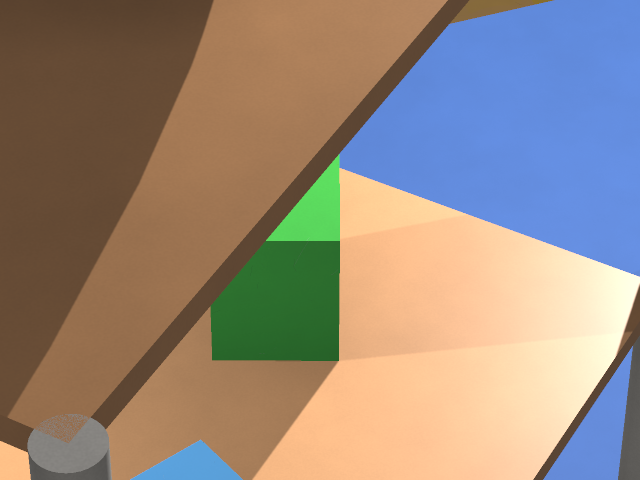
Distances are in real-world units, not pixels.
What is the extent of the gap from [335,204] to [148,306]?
0.363 meters

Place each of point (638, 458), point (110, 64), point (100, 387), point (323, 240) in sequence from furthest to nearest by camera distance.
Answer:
1. point (638, 458)
2. point (323, 240)
3. point (110, 64)
4. point (100, 387)

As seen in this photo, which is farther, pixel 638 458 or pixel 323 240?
pixel 638 458

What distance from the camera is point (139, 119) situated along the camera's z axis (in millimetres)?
713

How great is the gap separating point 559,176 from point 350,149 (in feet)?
0.407

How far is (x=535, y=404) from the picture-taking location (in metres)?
1.029

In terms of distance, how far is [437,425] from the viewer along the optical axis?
1021 millimetres

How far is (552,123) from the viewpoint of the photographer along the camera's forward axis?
1609mm

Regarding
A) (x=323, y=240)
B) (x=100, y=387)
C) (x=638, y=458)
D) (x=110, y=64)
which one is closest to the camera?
(x=100, y=387)

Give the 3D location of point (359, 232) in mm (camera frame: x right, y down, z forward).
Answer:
(16, -3, 1101)

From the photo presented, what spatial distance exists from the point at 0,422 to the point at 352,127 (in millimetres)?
139

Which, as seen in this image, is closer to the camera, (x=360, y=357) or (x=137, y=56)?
(x=137, y=56)

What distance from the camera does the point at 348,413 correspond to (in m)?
1.025

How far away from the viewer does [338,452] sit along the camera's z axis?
39.77 inches

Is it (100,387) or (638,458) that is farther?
(638,458)

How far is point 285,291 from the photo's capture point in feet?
3.350

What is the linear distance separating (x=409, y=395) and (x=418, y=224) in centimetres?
9.8

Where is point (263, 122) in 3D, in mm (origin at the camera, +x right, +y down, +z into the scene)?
(-15, -31, 712)

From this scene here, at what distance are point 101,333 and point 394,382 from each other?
1.294 ft

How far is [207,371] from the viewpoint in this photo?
1.042 meters

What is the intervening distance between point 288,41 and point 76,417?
0.150 meters

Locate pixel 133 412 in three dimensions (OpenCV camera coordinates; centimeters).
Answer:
(-7.1, 6.6, 102.5)

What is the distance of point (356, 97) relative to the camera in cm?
72.0
